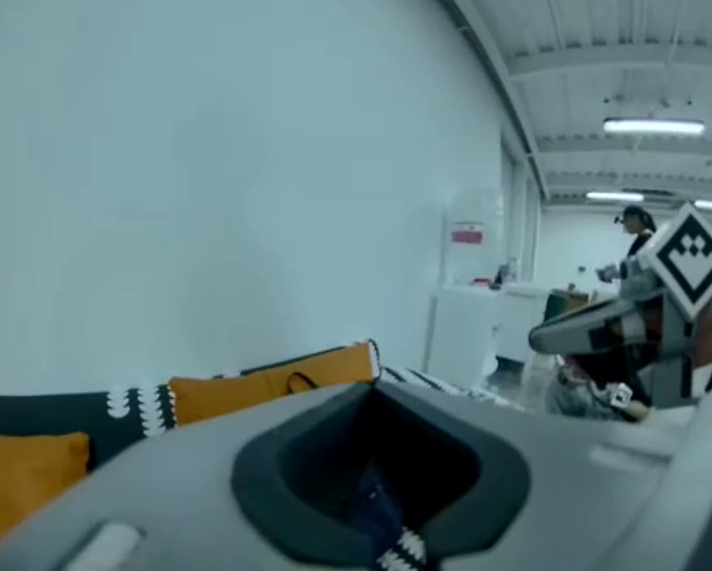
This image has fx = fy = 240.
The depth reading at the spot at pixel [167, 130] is 40.8 centimetres.
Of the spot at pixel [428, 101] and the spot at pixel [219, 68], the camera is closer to the spot at pixel [219, 68].
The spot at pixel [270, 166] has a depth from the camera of 61.3 centimetres.
